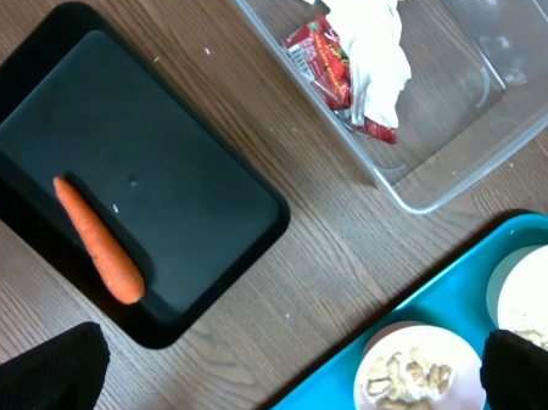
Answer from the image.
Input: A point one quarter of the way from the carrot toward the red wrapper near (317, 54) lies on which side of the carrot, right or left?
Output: right
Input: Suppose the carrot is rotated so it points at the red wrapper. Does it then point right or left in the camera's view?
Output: right
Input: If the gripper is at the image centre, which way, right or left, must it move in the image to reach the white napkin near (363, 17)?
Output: right
